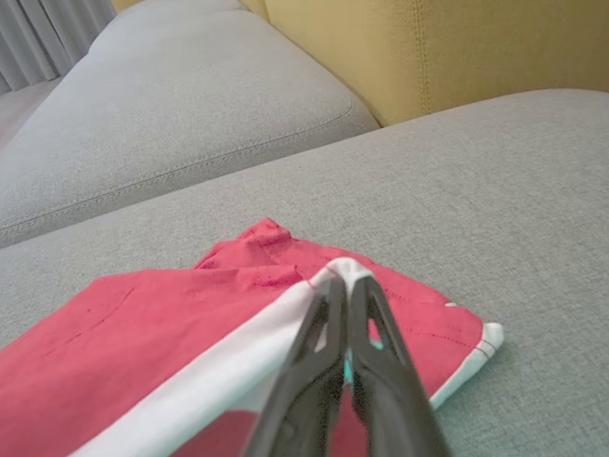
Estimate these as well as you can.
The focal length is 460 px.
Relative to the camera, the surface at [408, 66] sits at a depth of 21 in.
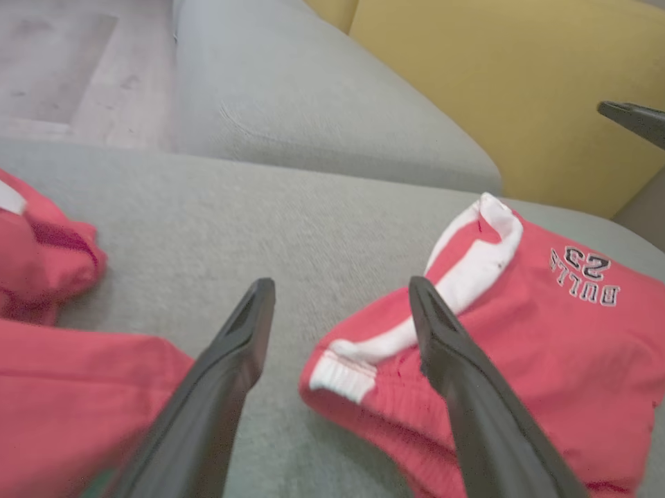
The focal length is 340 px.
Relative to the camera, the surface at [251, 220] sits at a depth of 9 in.
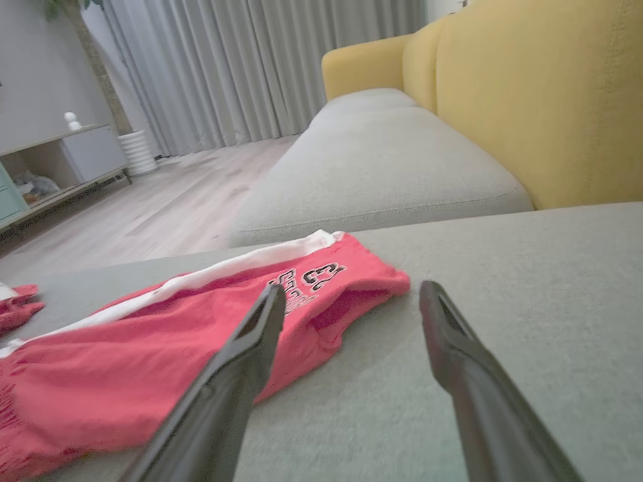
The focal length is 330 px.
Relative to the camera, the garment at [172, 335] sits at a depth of 10 in.
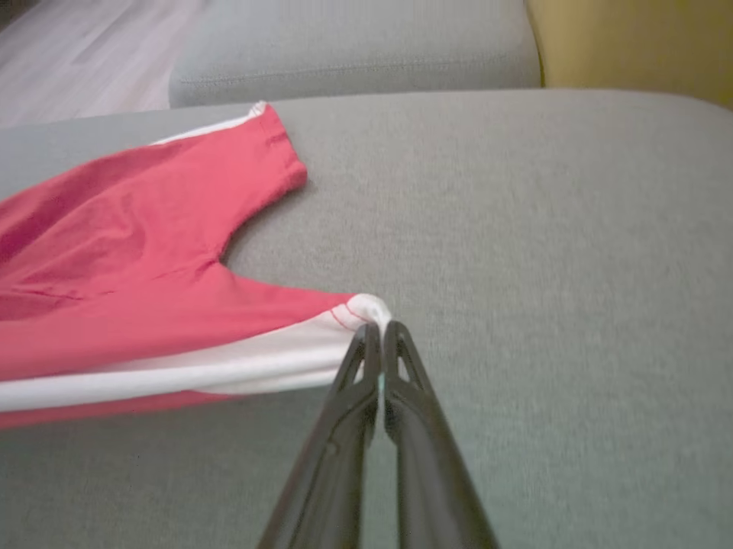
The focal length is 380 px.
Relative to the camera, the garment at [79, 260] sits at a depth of 11 in.
